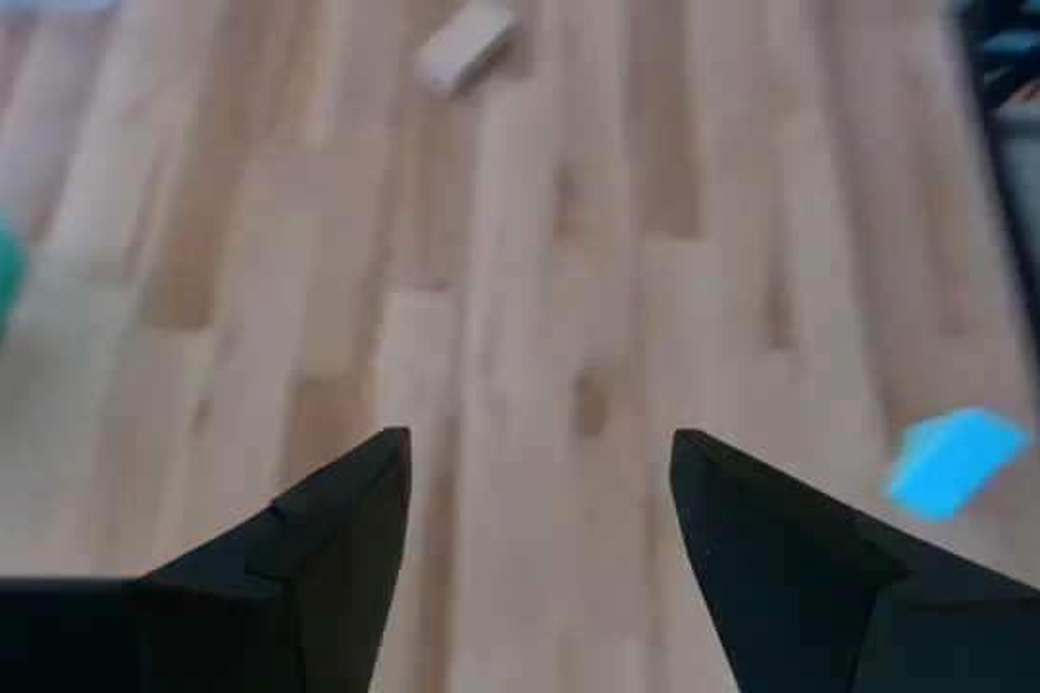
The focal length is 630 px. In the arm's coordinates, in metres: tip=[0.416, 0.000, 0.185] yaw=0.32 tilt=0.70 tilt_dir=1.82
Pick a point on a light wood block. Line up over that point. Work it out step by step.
Light wood block: pixel (465, 47)
Where the gripper would land: (495, 537)
Error right in the picture ≈ -0.019 m
Error up in the picture ≈ 0.277 m
Picture right, in the arm's axes = (cos(yaw), sin(yaw)) = (cos(0.32), sin(0.32)) = (0.949, 0.315)
Picture up, in the arm's axes = (-sin(yaw), cos(yaw)) = (-0.315, 0.949)
Move = error right × picture right + error up × picture up = -0.019 × (0.949, 0.315) + 0.277 × (-0.315, 0.949) = (-0.105, 0.257) m
Goal = tip + move = (0.416, 0.000) + (-0.105, 0.257) = (0.311, 0.257) m
Length of the move = √((-0.105)² + 0.257²) = 0.278 m
Lined up before the move (within 0.02 m)? 0.278 ≥ 0.02, so no
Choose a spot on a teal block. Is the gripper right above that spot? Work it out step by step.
Teal block: pixel (958, 462)
Where the gripper would land: (495, 537)
Error right in the picture ≈ 0.220 m
Error up in the picture ≈ 0.032 m
Picture right, in the arm's axes = (cos(yaw), sin(yaw)) = (cos(0.32), sin(0.32)) = (0.949, 0.315)
Picture up, in the arm's axes = (-sin(yaw), cos(yaw)) = (-0.315, 0.949)
Move = error right × picture right + error up × picture up = 0.220 × (0.949, 0.315) + 0.032 × (-0.315, 0.949) = (0.199, 0.100) m
Goal = tip + move = (0.416, 0.000) + (0.199, 0.100) = (0.615, 0.100) m
Length of the move = √(0.199² + 0.100²) = 0.223 m
Lined up (within 0.02 m)? 0.223 ≥ 0.02, so no
